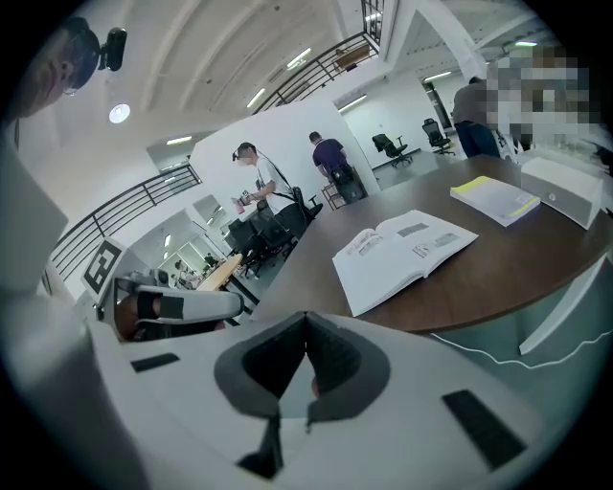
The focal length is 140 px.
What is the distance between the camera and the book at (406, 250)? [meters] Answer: The depth is 0.319 m.
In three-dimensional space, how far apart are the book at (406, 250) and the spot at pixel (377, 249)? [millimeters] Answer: I'd say 79 mm.
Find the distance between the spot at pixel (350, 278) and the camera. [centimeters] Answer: Maybe 39.1 cm.
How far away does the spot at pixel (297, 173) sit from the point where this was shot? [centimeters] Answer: 272.2 cm, roughly.
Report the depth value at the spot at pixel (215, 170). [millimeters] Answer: 3171 mm.
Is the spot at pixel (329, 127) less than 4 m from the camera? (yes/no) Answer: Yes.
